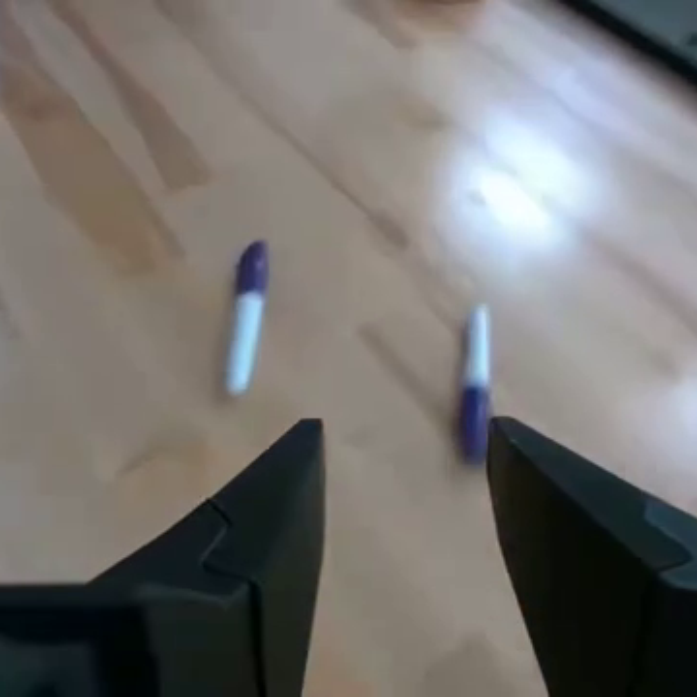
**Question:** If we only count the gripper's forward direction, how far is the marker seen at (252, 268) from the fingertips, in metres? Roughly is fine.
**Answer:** 0.21 m

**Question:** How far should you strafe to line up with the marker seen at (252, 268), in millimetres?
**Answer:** 62 mm to the left

